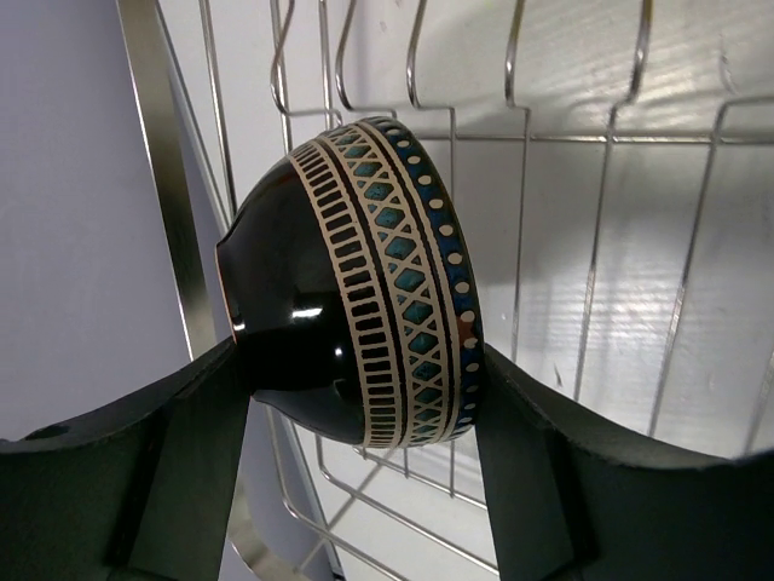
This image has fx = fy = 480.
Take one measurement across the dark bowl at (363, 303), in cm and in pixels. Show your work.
True size ≈ 6.6 cm
Edges: (233, 323), (470, 263)
Apparent size = √((470 − 233)² + (323 − 263)²) = 244 px
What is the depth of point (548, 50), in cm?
19.2
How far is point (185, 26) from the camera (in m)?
0.31
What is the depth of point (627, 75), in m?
0.18
